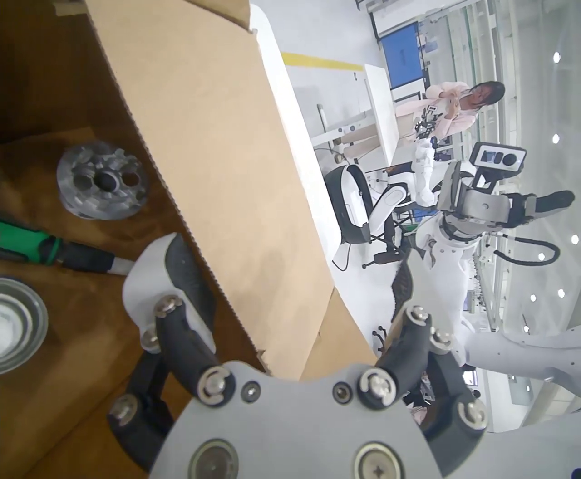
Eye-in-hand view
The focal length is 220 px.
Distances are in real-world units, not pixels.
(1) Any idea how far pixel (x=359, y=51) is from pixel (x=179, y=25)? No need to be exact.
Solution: 5.0 m
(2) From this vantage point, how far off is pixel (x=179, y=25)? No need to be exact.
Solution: 0.1 m
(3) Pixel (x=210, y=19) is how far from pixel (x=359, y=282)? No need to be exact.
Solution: 2.8 m
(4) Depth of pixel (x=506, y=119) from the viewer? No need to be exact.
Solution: 4.6 m
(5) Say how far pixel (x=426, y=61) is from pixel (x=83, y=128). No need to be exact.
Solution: 7.2 m
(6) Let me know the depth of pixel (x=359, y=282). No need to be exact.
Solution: 2.7 m
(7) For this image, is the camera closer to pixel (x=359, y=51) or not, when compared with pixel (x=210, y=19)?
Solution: no
